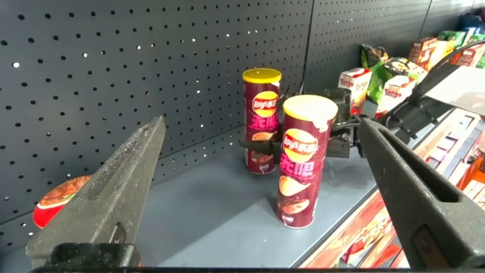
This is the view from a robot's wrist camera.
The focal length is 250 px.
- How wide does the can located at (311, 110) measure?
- I'd say 2.5 in.
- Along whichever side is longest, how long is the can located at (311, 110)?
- 8.6 in, roughly.
